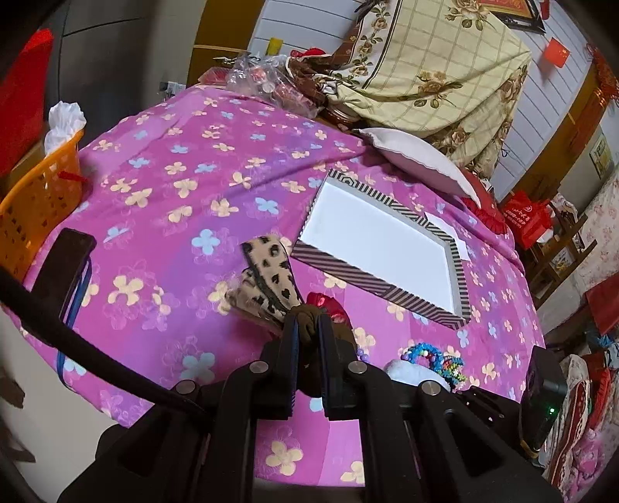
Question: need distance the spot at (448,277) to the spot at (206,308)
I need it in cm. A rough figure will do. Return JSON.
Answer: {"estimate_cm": 46}

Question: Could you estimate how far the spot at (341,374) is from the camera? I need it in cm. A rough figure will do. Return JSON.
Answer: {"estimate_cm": 8}

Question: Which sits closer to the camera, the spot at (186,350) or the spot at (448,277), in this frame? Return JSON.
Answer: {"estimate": "spot at (186,350)"}

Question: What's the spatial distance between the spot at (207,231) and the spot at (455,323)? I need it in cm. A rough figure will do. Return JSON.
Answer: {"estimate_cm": 43}

